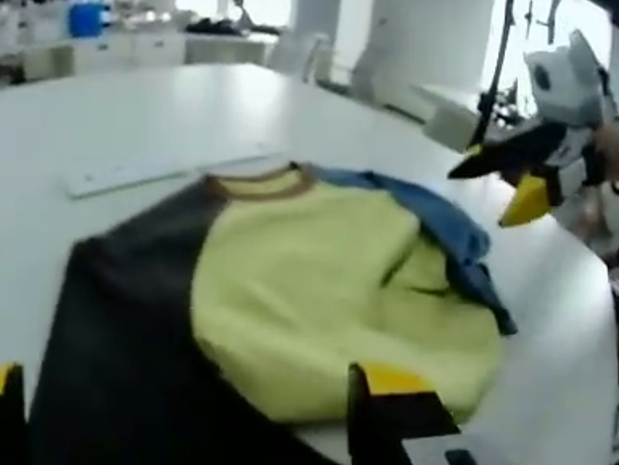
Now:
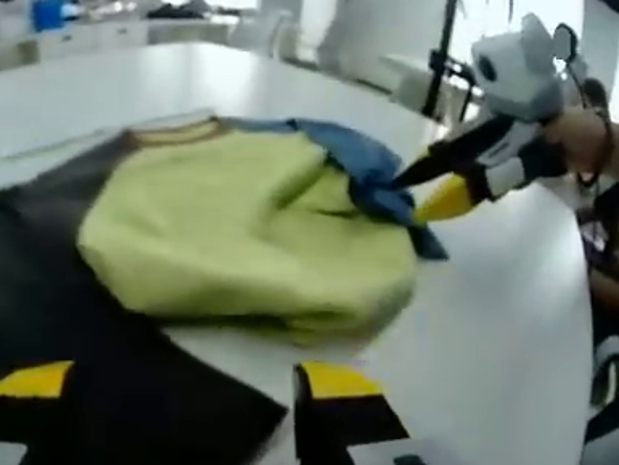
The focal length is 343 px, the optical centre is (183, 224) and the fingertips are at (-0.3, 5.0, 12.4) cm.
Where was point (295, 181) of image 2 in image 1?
[393, 254]
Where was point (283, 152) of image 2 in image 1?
[377, 217]
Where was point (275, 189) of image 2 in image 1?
[379, 265]
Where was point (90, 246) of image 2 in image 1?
[208, 337]
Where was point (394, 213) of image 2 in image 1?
[481, 292]
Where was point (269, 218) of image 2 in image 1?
[376, 299]
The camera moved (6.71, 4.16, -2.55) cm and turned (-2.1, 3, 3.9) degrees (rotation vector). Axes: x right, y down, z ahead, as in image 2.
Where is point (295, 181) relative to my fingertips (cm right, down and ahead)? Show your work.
Match in image 1: (393, 254)
Lens distortion: too large to triangulate
Depth by eye ≈ 27.5 cm
Right of the camera ≈ 9.4 cm
Down from the camera ≈ -3.6 cm
From the fingertips = (right, down, depth) - fingertips = (9.4, -3.6, 27.5) - (-0.3, 5.0, 12.4) = (9.7, -8.6, 15.1) cm
Would the fingertips close on that exact spot? no
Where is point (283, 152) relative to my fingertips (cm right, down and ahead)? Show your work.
Match in image 1: (377, 217)
Lens distortion: too large to triangulate
Depth by eye ≈ 33.8 cm
Right of the camera ≈ 10.4 cm
Down from the camera ≈ -7.5 cm
From the fingertips = (right, down, depth) - fingertips = (10.4, -7.5, 33.8) - (-0.3, 5.0, 12.4) = (10.7, -12.5, 21.4) cm
Would the fingertips close on that exact spot? no
